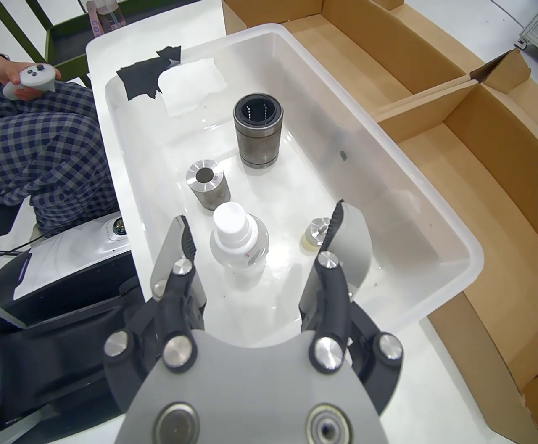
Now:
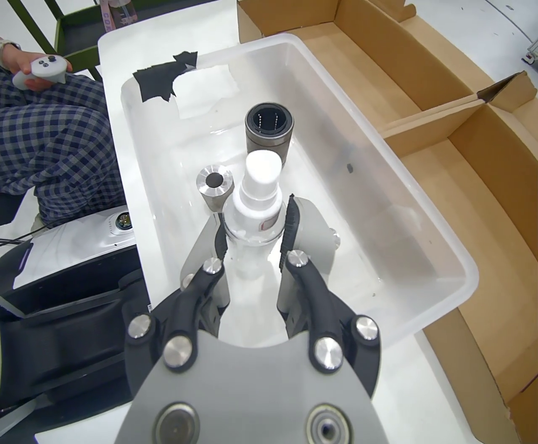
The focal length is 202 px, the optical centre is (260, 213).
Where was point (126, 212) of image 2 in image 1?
[121, 216]
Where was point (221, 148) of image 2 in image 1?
[212, 145]
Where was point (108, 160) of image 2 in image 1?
[101, 165]
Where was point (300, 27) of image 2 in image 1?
[287, 20]
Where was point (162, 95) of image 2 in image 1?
[147, 93]
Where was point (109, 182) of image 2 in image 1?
[104, 188]
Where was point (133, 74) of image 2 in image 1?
[117, 72]
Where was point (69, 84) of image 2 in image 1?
[59, 92]
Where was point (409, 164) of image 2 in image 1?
[406, 149]
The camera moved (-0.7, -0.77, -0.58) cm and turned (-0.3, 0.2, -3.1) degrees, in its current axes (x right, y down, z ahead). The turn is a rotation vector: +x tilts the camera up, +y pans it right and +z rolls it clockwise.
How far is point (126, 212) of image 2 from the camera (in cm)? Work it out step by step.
Match in image 1: (121, 216)
Lens distortion: small
Corrected for the turn = (121, 216) rotated by (0.3, -0.2, 3.1) degrees = (120, 207)
Shift in x = 120 - 126 = -6 px, too small to triangulate
Depth by eye ≈ 48.1 cm
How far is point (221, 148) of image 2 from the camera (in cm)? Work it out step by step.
Match in image 1: (212, 145)
Lens distortion: small
Corrected for the turn = (212, 145) rotated by (0.3, -0.2, 3.1) degrees = (215, 141)
Shift in y = 141 - 148 = -7 px, too small to triangulate
Depth by eye ≈ 28.2 cm
